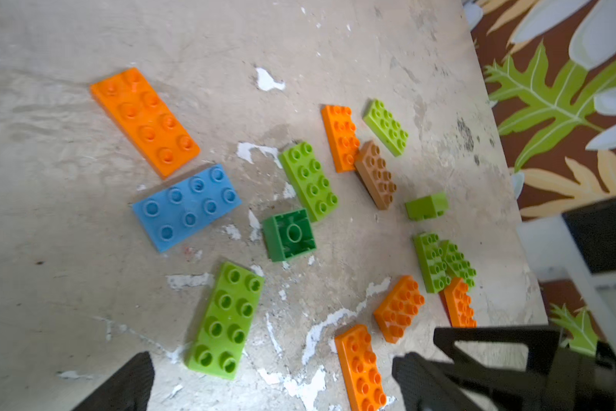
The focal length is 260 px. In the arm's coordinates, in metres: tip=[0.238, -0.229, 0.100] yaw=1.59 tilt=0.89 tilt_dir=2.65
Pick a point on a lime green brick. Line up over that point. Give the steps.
Lime green brick: at (225, 320)
Where the gripper would land: (215, 341)
Offset right in the picture ≈ 0.005 m
Offset up in the picture ≈ 0.011 m
Picture right, in the arm's axes = (cos(yaw), sin(yaw)) = (cos(1.59), sin(1.59)) = (-0.019, 1.000)
Picture up, in the arm's axes = (-sin(yaw), cos(yaw)) = (-1.000, -0.019)
Move = offset right × picture right + offset up × picture up = 0.005 × (-0.019, 1.000) + 0.011 × (-1.000, -0.019) = (-0.011, 0.005) m
Goal = tip + move = (0.238, -0.229) + (-0.011, 0.005) = (0.227, -0.224) m
Length of the move = √((-0.011)² + 0.005²) = 0.012 m
Lined up already (within 0.02 m)? 0.012 < 0.02, so yes
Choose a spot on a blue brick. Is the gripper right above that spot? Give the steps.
Blue brick: at (188, 207)
Where the gripper would land: (215, 341)
Offset right in the picture ≈ -0.024 m
Offset up in the picture ≈ 0.077 m
Picture right, in the arm's axes = (cos(yaw), sin(yaw)) = (cos(1.59), sin(1.59)) = (-0.019, 1.000)
Picture up, in the arm's axes = (-sin(yaw), cos(yaw)) = (-1.000, -0.019)
Move = offset right × picture right + offset up × picture up = -0.024 × (-0.019, 1.000) + 0.077 × (-1.000, -0.019) = (-0.077, -0.025) m
Goal = tip + move = (0.238, -0.229) + (-0.077, -0.025) = (0.161, -0.254) m
Length of the move = √((-0.077)² + (-0.025)²) = 0.081 m
Lined up (within 0.02 m)? 0.081 ≥ 0.02, so no
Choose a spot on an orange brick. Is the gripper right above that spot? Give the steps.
Orange brick: at (360, 373)
Where the gripper would land: (215, 341)
Offset right in the picture ≈ 0.125 m
Offset up in the picture ≈ -0.032 m
Picture right, in the arm's axes = (cos(yaw), sin(yaw)) = (cos(1.59), sin(1.59)) = (-0.019, 1.000)
Picture up, in the arm's axes = (-sin(yaw), cos(yaw)) = (-1.000, -0.019)
Move = offset right × picture right + offset up × picture up = 0.125 × (-0.019, 1.000) + (-0.032) × (-1.000, -0.019) = (0.030, 0.126) m
Goal = tip + move = (0.238, -0.229) + (0.030, 0.126) = (0.268, -0.103) m
Length of the move = √(0.030² + 0.126²) = 0.130 m
Lined up (within 0.02 m)? 0.130 ≥ 0.02, so no
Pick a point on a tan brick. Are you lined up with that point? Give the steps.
Tan brick: at (376, 174)
Where the gripper would land: (215, 341)
Offset right in the picture ≈ 0.147 m
Offset up in the picture ≈ 0.133 m
Picture right, in the arm's axes = (cos(yaw), sin(yaw)) = (cos(1.59), sin(1.59)) = (-0.019, 1.000)
Picture up, in the arm's axes = (-sin(yaw), cos(yaw)) = (-1.000, -0.019)
Move = offset right × picture right + offset up × picture up = 0.147 × (-0.019, 1.000) + 0.133 × (-1.000, -0.019) = (-0.136, 0.144) m
Goal = tip + move = (0.238, -0.229) + (-0.136, 0.144) = (0.102, -0.085) m
Length of the move = √((-0.136)² + 0.144²) = 0.198 m
Lined up (within 0.02 m)? 0.198 ≥ 0.02, so no
